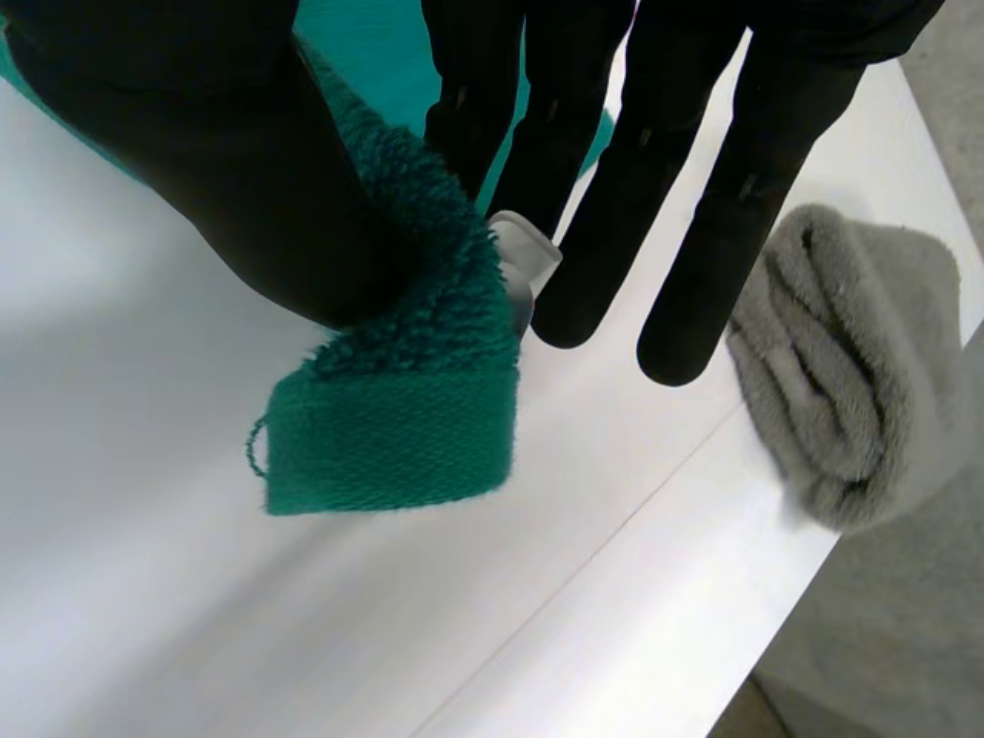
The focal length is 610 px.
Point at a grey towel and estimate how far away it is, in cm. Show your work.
Pixel: (863, 385)
Endpoints: (833, 210), (865, 531)
Size in pixels = √((865 - 833)² + (531 - 210)²) = 323 px
Real size ≈ 17.9 cm
Depth = focal length × real size / size in pixels = 610 × 17.9 / 323 = 33.8 cm
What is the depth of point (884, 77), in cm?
55.8
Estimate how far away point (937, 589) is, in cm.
79.5
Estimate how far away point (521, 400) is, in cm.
29.7
